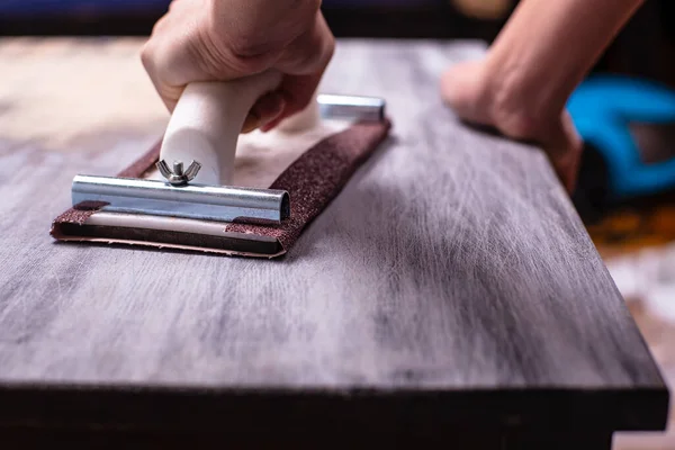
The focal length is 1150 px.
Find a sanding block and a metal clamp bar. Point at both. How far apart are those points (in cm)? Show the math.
Sanding block: at (209, 176), depth ≈ 58.9 cm
Metal clamp bar: at (182, 200), depth ≈ 56.4 cm
Difference in the image plane ≈ 1.7 cm
Depth difference = 58.9 - 56.4 = 2.5 cm
Total distance = √(difference in the image plane² + depth difference²) = √(1.7² + 2.5²) = 3.0 cm
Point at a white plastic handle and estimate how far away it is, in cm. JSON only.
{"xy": [213, 124], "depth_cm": 58.7}
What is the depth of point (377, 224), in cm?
58.5
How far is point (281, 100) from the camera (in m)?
0.650
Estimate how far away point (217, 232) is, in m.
0.550
